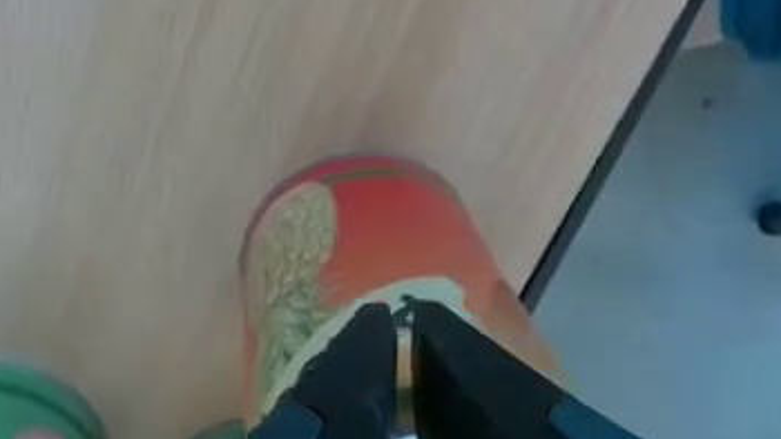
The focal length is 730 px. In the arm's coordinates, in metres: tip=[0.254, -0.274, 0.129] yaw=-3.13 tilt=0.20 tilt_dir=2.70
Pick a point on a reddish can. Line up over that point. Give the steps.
Reddish can: at (353, 281)
Going straight down, the gripper lands at: (303, 137)
Offset right in the picture ≈ 0.001 m
Offset up in the picture ≈ -0.010 m
Picture right, in the arm's axes = (cos(yaw), sin(yaw)) = (cos(-3.13), sin(-3.13)) = (-1.000, -0.012)
Picture up, in the arm's axes = (-sin(yaw), cos(yaw)) = (0.012, -1.000)
Move = offset right × picture right + offset up × picture up = 0.001 × (-1.000, -0.012) + (-0.010) × (0.012, -1.000) = (-0.001, 0.010) m
Target = tip + move = (0.254, -0.274) + (-0.001, 0.010) = (0.253, -0.264) m
Distance to move = √((-0.001)² + 0.010²) = 0.010 m
Already lined up (within 0.02 m)? 0.010 < 0.02, so yes
